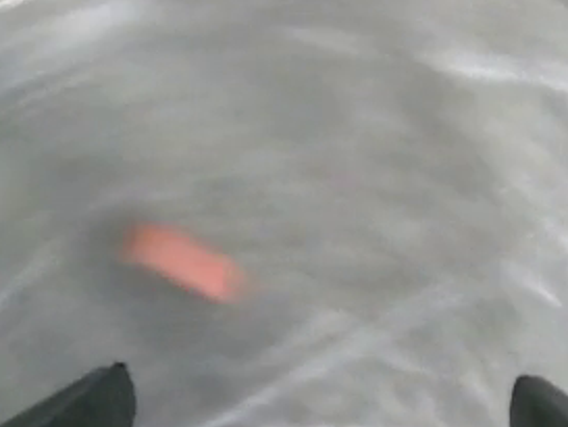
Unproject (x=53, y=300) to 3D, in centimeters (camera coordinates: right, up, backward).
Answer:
(-6.3, -2.4, -22.8)

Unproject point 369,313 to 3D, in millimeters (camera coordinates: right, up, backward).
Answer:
(29, -34, -269)

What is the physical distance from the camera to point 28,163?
0.219 metres

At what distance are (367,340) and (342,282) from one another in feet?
0.078

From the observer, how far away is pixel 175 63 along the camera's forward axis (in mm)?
228

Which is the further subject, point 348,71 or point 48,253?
point 348,71

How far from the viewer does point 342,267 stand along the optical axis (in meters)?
0.261

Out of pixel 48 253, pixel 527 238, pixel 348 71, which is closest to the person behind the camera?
pixel 48 253

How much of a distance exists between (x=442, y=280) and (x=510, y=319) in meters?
0.037

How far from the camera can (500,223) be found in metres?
0.282

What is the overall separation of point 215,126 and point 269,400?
0.090 meters

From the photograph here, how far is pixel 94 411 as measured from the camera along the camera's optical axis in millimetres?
128

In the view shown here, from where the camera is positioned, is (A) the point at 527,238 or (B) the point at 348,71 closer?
(B) the point at 348,71

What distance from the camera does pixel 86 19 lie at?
0.217 metres

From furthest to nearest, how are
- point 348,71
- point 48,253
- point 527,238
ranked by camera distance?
point 527,238 → point 348,71 → point 48,253

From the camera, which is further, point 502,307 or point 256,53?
point 502,307

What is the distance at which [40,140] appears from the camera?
0.718 ft

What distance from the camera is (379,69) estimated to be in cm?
25.2

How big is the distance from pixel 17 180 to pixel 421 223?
126mm

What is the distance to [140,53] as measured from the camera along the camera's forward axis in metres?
0.224

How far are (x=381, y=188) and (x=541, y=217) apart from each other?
0.069 meters

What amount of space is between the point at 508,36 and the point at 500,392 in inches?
5.11

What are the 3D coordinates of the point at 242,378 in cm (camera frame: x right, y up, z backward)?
(-1.3, -5.2, -25.6)
